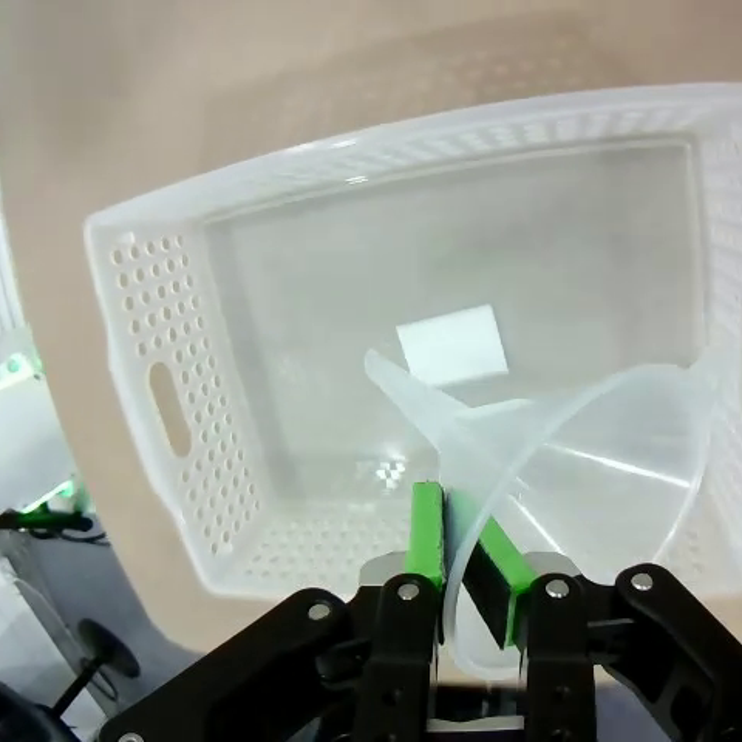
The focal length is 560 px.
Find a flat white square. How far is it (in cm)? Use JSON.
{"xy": [452, 342], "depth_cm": 28.2}
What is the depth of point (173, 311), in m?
0.272
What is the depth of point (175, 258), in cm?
27.4
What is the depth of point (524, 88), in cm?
23.0
